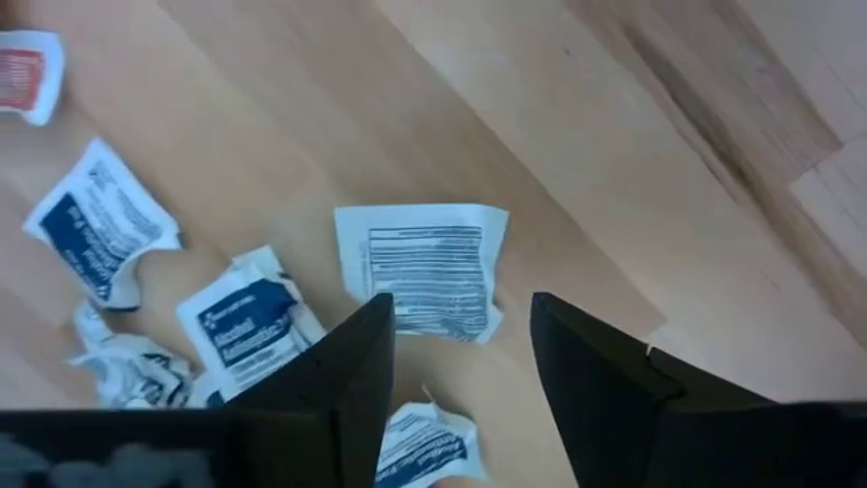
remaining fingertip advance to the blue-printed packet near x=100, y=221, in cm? 4.5cm
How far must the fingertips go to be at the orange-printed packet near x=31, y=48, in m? 0.152m
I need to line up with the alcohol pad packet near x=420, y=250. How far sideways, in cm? left by 1.4cm
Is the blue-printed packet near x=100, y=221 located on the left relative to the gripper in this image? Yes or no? yes
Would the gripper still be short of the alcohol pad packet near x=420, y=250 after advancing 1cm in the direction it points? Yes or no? yes
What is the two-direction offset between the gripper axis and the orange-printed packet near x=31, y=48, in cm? left by 13.1cm, up by 6.3cm
